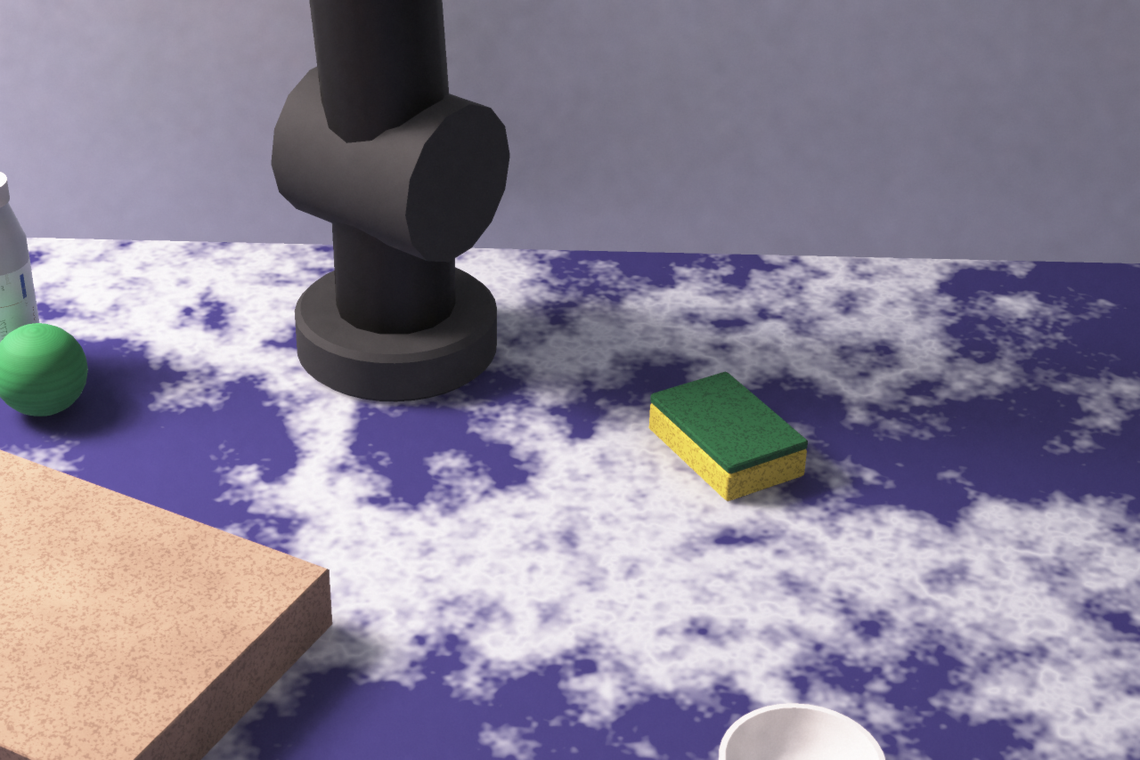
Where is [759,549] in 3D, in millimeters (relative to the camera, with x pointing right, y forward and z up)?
(107, 1055, -96)

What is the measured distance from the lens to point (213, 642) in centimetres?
92.0

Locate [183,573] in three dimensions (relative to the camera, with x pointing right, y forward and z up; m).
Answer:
(-0.199, 0.965, -0.100)

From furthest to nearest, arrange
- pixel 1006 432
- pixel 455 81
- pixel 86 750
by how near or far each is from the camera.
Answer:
1. pixel 455 81
2. pixel 1006 432
3. pixel 86 750

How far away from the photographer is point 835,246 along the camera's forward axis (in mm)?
1339

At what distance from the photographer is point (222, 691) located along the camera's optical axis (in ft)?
2.972

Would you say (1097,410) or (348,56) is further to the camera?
(1097,410)

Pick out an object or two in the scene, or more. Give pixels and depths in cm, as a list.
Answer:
- sponge (728, 435): 110.3 cm

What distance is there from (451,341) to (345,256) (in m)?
0.084

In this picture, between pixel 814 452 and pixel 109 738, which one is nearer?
pixel 109 738

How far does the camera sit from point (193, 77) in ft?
4.171

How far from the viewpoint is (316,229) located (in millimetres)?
1334

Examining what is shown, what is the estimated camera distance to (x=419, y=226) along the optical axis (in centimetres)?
110.5

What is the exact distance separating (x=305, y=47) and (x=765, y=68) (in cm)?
31.0

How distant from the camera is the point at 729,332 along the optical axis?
125.2cm

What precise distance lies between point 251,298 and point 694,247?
315 millimetres

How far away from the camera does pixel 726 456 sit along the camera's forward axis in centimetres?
108.5

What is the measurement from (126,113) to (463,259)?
0.252 m
